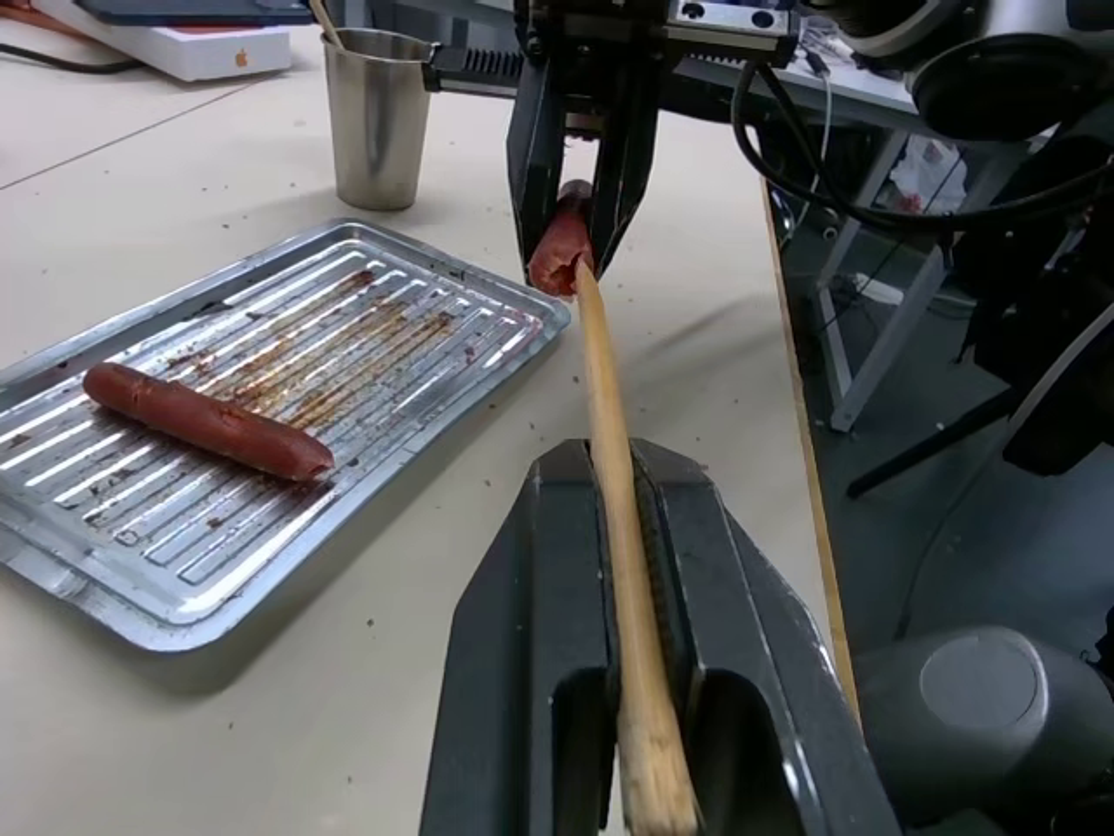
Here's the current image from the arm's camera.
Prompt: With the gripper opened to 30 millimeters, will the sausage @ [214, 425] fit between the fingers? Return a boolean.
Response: true

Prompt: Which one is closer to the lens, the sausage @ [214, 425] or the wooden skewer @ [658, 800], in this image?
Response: Pretty sure it's the wooden skewer.

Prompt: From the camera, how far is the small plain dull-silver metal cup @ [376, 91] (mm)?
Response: Close to 373 millimeters.

